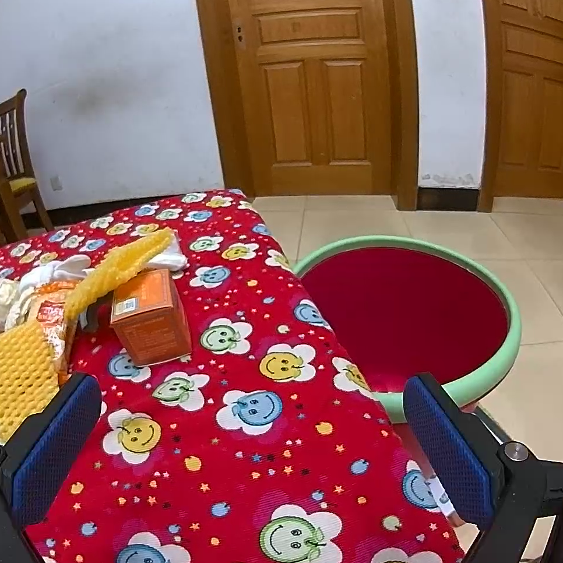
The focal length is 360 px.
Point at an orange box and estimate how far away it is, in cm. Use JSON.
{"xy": [148, 318], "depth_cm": 22.5}
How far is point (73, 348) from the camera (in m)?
0.271
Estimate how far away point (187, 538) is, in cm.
13.8
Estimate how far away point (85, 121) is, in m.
1.729
